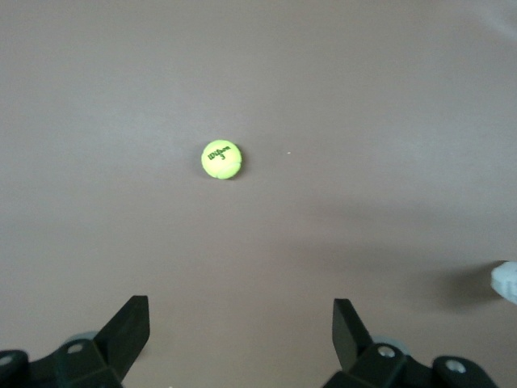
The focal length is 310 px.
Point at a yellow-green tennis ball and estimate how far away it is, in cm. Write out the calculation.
Pixel: (221, 158)
Opposite edges: (204, 150), (239, 168)
Size in the image = sqrt((239 - 204)^2 + (168 - 150)^2) = 39 px
Actual size: about 6.7 cm
Distance = focal length * actual size / size in the image = 310 * 6.7 / 39 = 53.3 cm
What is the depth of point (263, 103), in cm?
57.8
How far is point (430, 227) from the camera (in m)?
0.595
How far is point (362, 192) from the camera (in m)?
0.591
